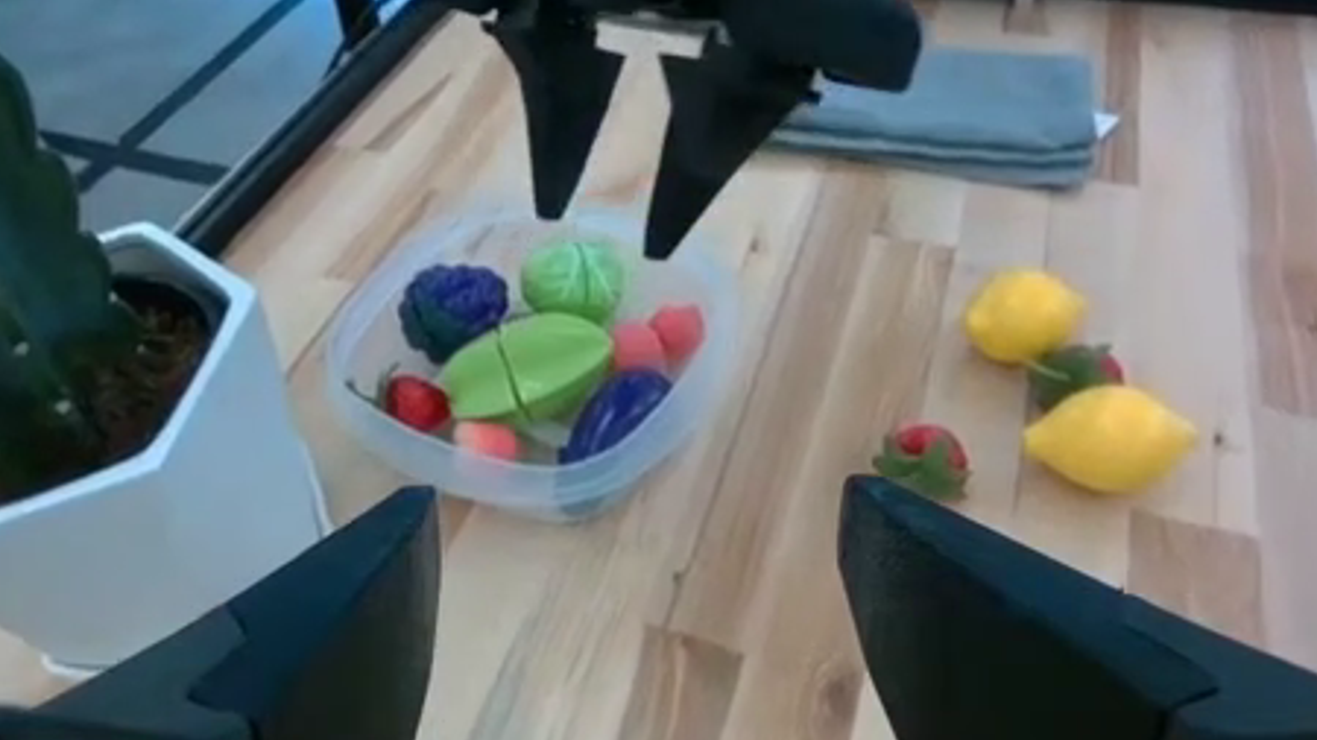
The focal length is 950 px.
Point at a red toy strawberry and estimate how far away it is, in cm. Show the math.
Location: (926, 460)
Edge pixels: (886, 439), (966, 476)
Apparent size = √((966 − 886)² + (476 − 439)²) = 88 px
Real size ≈ 3.4 cm
Distance from the camera = focal length × real size ÷ apparent size = 950 × 3.4 ÷ 88 = 36.7 cm
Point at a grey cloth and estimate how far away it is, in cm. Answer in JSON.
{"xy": [990, 118], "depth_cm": 56.3}
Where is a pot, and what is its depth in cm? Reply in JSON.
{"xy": [92, 565], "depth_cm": 29.8}
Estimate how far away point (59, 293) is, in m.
0.284
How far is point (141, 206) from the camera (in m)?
2.085
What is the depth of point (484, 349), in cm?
42.6
